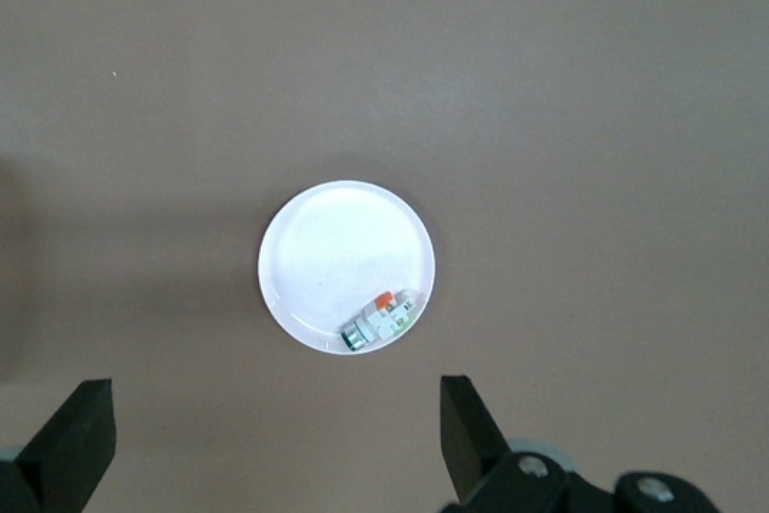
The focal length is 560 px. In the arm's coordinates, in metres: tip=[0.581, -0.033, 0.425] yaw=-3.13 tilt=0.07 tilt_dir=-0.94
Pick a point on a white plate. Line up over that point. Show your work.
White plate: pixel (334, 255)
Going straight down, the gripper lands at: (315, 217)
Gap right in the picture ≈ 0.020 m
Gap up in the picture ≈ -0.041 m
Picture right, in the arm's axes = (cos(yaw), sin(yaw)) = (cos(-3.13), sin(-3.13)) = (-1.000, -0.012)
Picture up, in the arm's axes = (-sin(yaw), cos(yaw)) = (0.012, -1.000)
Move = gap right × picture right + gap up × picture up = 0.020 × (-1.000, -0.012) + (-0.041) × (0.012, -1.000) = (-0.020, 0.041) m
New position = tip + move = (0.581, -0.033) + (-0.020, 0.041) = (0.561, 0.008) m
Distance to move = √((-0.020)² + 0.041²) = 0.046 m
Lined up to begin with (within 0.02 m)? 0.046 ≥ 0.02, so no
